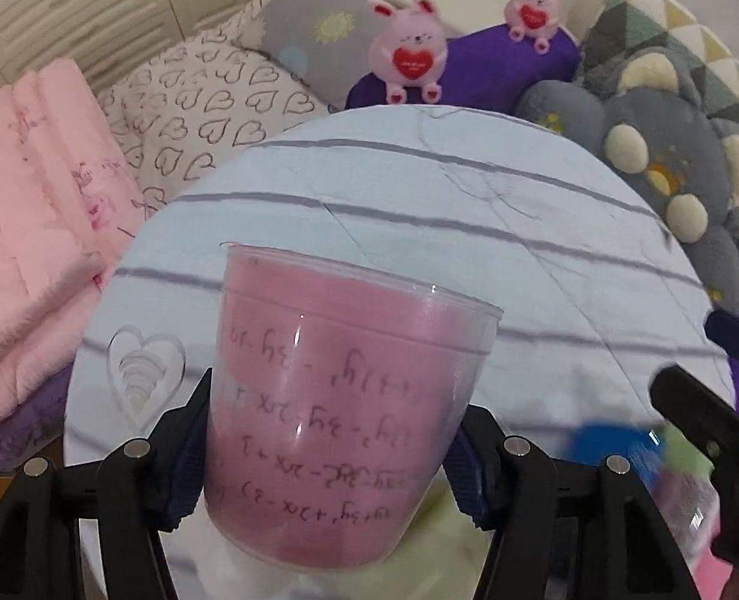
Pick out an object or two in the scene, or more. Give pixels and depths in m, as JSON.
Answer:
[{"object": "pink cup", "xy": [350, 419], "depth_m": 0.070}]

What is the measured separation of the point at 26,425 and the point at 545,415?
3.083 ft

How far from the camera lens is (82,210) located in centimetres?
50.5

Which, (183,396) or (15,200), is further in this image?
(15,200)

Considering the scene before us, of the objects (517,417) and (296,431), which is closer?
(296,431)

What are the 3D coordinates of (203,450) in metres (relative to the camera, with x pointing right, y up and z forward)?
(-0.042, -0.040, 0.084)

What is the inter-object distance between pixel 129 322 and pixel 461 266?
0.229m

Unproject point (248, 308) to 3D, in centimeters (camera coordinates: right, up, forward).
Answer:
(-2.4, -0.2, 7.2)

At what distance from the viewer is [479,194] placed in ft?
0.853

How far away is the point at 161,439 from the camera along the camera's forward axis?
7.4 centimetres

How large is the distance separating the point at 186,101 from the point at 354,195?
911mm

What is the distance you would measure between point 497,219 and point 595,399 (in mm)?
147

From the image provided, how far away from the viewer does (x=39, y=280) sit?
1.343ft

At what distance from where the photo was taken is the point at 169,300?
0.222m

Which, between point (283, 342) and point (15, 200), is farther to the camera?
point (15, 200)

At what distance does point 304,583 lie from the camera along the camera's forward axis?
0.171m

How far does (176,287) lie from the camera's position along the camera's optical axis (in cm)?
22.5

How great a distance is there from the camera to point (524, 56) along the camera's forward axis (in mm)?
547
